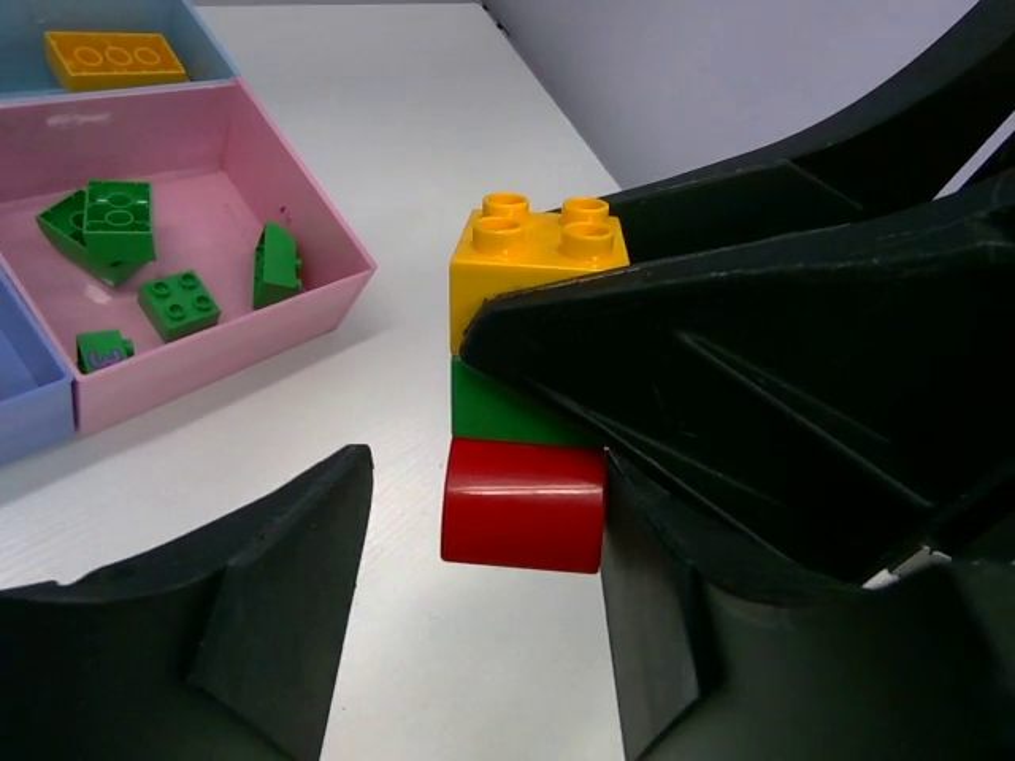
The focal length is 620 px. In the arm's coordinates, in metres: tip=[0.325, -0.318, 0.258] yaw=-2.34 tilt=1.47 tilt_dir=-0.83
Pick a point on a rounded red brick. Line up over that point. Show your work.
Rounded red brick: pixel (524, 504)
Spot straight below the gripper: (478, 460)
Offset right in the picture ≈ -0.005 m (measured in the arm's xy plane; from this camera angle, the point appears right of the landing spot)
Offset up in the picture ≈ -0.022 m
Picture right, in the arm's axes = (cos(yaw), sin(yaw)) = (cos(-2.34), sin(-2.34)) = (-0.696, -0.718)
Picture up, in the arm's axes = (-sin(yaw), cos(yaw)) = (0.718, -0.696)
Move = offset right × picture right + offset up × picture up = -0.005 × (-0.696, -0.718) + (-0.022) × (0.718, -0.696) = (-0.012, 0.019) m
Goal = tip + move = (0.325, -0.318) + (-0.012, 0.019) = (0.313, -0.299) m
Distance to move = √((-0.012)² + 0.019²) = 0.022 m
Lined up to begin with (within 0.02 m)? 0.022 ≥ 0.02, so no
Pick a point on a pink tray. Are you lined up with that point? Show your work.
Pink tray: pixel (222, 357)
Spot straight below the gripper: (478, 460)
Offset right in the picture ≈ -0.057 m
Offset up in the picture ≈ 0.132 m
Picture right, in the arm's axes = (cos(yaw), sin(yaw)) = (cos(-2.34), sin(-2.34)) = (-0.696, -0.718)
Picture up, in the arm's axes = (-sin(yaw), cos(yaw)) = (0.718, -0.696)
Move = offset right × picture right + offset up × picture up = -0.057 × (-0.696, -0.718) + 0.132 × (0.718, -0.696) = (0.134, -0.051) m
Goal = tip + move = (0.325, -0.318) + (0.134, -0.051) = (0.459, -0.369) m
Distance to move = √(0.134² + (-0.051)²) = 0.143 m
Lined up (within 0.02 m)? 0.143 ≥ 0.02, so no
